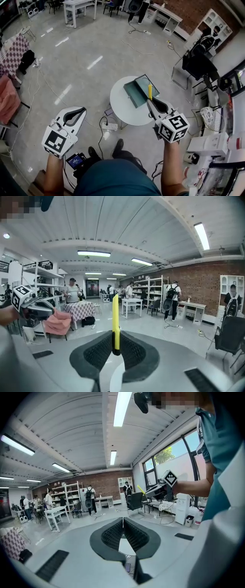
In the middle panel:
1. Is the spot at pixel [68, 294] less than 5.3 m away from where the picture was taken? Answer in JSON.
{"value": true}
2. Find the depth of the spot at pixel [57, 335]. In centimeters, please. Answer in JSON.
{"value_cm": 142.6}
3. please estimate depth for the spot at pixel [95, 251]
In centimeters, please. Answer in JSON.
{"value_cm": 250.0}
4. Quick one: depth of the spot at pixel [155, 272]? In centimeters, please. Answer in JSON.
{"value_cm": 531.8}
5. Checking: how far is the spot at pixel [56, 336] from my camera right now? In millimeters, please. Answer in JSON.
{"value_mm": 1353}
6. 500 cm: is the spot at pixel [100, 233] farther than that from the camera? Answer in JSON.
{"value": false}
